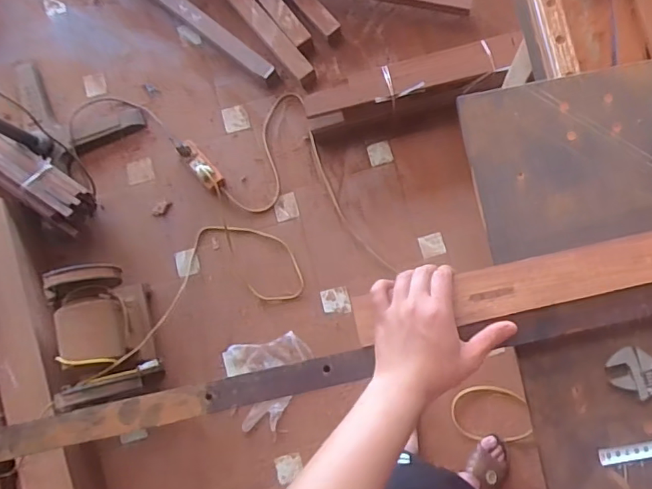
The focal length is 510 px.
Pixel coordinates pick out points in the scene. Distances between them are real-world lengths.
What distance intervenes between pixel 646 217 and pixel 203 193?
1287 millimetres

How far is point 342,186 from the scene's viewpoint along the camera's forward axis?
1.498 meters

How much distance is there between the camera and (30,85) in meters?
1.600

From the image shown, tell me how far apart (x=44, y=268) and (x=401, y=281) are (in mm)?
1328

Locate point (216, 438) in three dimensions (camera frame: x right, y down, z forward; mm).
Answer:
(-279, 513, 1418)

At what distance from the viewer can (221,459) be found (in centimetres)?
141.6

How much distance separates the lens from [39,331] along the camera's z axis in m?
1.432

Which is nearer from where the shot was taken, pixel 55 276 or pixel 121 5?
pixel 55 276

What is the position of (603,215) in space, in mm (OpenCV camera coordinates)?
(316, -33, 541)

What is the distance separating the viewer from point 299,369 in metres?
0.541

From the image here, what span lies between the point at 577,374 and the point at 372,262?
938 millimetres

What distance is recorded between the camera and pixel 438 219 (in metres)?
1.428

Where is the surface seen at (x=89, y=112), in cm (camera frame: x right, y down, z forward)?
(-65.3, -37.3, 155.6)

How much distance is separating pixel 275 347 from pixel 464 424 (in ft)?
1.812

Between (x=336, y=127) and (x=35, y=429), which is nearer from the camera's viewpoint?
(x=35, y=429)

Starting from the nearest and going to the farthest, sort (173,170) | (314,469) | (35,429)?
(314,469)
(35,429)
(173,170)

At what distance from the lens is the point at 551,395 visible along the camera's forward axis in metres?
0.520

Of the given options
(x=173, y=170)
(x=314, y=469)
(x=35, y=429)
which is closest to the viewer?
(x=314, y=469)

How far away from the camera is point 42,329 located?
144.0 cm

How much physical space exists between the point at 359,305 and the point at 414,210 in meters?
0.956

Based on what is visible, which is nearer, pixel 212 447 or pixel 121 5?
pixel 212 447

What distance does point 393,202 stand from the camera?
4.794ft

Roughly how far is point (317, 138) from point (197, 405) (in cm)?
109.0
